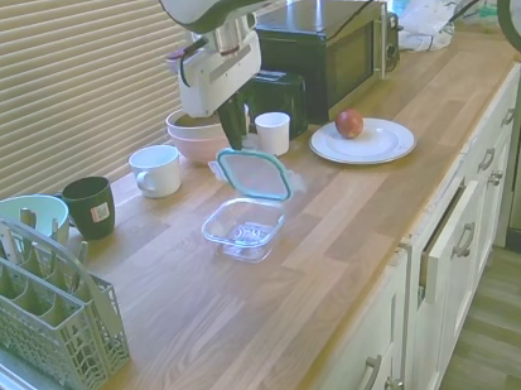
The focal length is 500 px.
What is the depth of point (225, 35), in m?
0.70
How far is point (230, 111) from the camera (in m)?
0.78
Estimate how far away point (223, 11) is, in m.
0.55
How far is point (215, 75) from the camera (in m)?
0.72
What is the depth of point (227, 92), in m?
0.75
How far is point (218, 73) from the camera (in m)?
0.73
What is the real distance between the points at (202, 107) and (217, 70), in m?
0.07
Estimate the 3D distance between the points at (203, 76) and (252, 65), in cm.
14.8
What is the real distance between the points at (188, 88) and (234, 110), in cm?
11.3
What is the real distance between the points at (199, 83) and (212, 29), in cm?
11.4
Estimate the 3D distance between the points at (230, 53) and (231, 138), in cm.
14.9
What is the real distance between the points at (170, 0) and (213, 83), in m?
0.16
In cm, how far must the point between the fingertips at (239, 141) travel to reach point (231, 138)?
1.7
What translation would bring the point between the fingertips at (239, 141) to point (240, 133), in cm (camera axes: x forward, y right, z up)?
-2.0, 0.4, 1.4
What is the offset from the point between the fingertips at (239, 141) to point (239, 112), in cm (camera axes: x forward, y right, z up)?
-2.9, 0.3, 4.6
